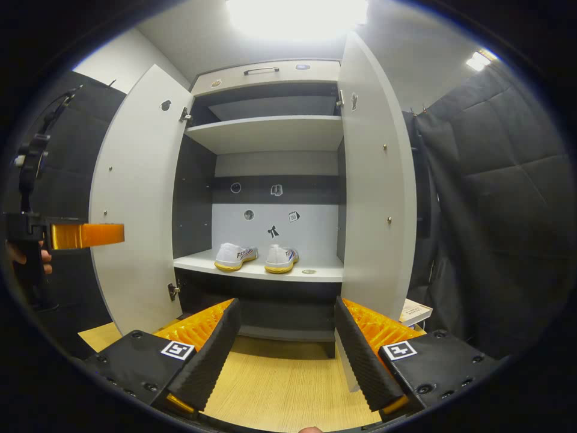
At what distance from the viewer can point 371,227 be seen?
242 millimetres

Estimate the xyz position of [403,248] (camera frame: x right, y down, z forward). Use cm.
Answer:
(10.4, 3.2, 14.9)

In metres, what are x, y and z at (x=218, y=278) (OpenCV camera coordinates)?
(-0.277, 0.276, 0.683)

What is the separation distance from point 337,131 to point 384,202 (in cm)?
40.6

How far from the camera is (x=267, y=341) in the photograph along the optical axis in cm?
49.5

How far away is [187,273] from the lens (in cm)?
50.9

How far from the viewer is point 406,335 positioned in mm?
73

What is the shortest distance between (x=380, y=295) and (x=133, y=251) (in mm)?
459

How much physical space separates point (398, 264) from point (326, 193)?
1.774ft

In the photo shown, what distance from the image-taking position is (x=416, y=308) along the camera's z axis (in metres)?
0.520

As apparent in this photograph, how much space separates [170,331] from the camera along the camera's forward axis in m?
0.078

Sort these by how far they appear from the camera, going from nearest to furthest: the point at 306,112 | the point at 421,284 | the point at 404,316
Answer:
the point at 404,316, the point at 306,112, the point at 421,284

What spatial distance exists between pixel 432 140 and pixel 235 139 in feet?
3.416

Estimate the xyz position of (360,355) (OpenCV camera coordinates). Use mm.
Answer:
(38, 82, 69)

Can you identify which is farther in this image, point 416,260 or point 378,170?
point 416,260

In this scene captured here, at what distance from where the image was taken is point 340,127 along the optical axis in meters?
0.474

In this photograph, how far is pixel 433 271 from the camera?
805 millimetres

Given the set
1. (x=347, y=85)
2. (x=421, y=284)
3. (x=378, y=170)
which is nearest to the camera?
(x=378, y=170)

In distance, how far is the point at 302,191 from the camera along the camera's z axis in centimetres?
68.0

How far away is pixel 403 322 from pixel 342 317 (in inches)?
22.82

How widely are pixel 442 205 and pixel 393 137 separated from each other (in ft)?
3.072

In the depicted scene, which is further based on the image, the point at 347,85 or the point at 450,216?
the point at 450,216

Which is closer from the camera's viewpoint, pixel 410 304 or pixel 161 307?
pixel 161 307
